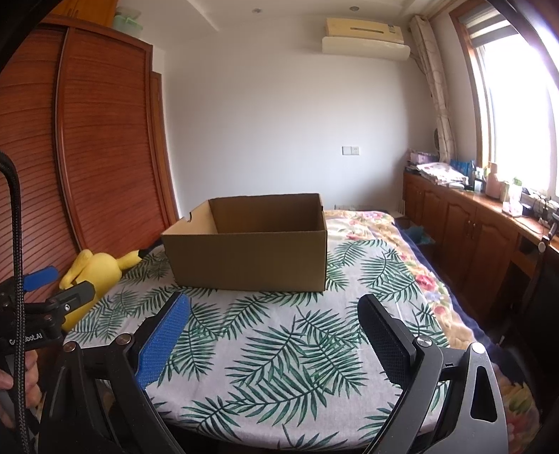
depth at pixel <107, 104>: 71.8 centimetres
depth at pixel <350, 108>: 180.2 centimetres
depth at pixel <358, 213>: 143.4 centimetres
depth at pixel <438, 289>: 67.5 centimetres
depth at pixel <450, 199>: 119.7 centimetres
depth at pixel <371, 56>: 153.9 centimetres
